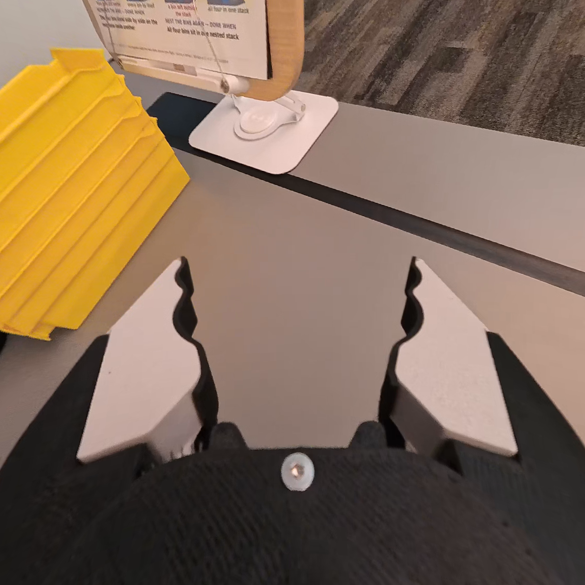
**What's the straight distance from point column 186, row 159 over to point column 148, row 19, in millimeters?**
190 mm

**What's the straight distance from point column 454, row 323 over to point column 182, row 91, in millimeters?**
682 mm

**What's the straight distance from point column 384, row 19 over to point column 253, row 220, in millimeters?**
2175 mm

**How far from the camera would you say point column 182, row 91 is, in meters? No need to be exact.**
0.55 m

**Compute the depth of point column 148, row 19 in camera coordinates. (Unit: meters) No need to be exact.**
0.29 m

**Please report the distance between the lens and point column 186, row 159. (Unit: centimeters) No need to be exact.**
47 cm

